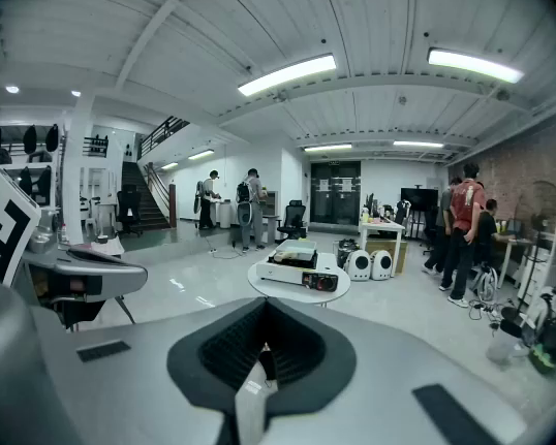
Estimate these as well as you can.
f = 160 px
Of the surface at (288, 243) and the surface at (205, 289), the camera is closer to the surface at (288, 243).
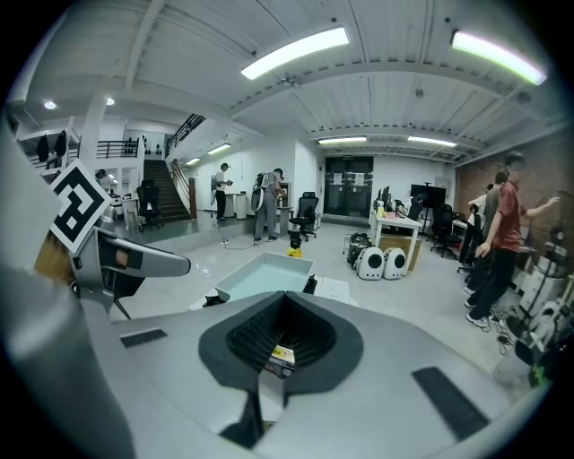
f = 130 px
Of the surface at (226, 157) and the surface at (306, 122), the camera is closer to the surface at (306, 122).
